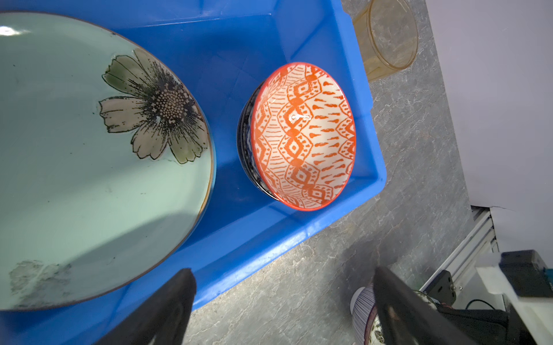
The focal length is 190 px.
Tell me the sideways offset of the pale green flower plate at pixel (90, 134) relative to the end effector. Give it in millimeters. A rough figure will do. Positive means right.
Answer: -154
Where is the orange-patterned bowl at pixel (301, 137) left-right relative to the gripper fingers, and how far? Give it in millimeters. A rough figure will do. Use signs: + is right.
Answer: +27
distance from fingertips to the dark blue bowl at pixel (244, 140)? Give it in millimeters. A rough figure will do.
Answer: 101
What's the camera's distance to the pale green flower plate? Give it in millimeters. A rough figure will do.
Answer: 159
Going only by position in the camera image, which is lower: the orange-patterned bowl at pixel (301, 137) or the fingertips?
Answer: the fingertips
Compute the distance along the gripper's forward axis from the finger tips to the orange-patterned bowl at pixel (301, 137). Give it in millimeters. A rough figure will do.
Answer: 149
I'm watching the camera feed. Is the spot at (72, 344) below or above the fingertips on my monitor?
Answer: below
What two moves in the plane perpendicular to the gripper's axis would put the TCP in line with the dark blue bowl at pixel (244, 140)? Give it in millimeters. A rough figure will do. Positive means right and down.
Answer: [-27, -37]
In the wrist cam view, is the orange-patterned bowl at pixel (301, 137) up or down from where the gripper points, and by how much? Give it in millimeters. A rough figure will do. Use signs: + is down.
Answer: -20
